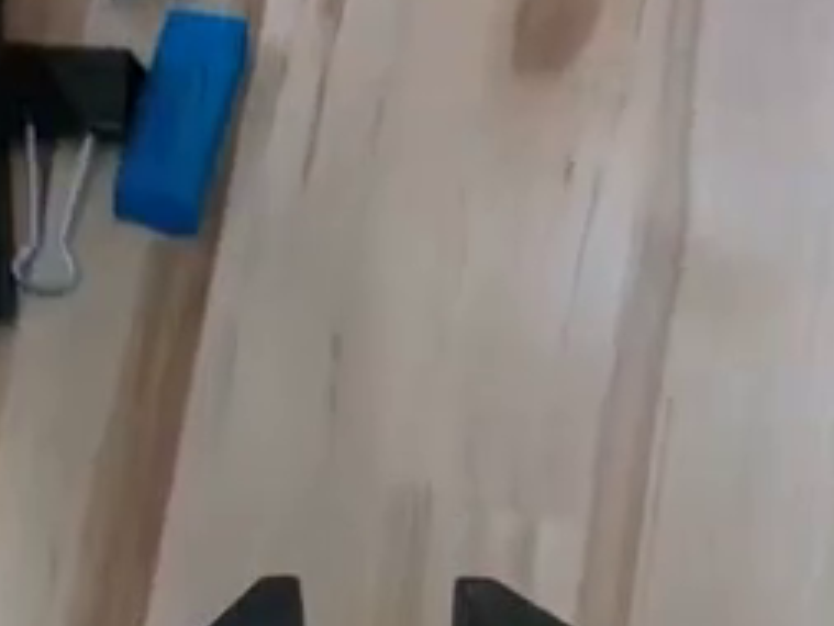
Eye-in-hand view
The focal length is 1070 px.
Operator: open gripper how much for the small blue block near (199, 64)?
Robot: 2.1 centimeters
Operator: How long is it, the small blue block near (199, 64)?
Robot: 5.0 centimeters
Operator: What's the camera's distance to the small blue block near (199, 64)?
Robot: 24.0 centimeters
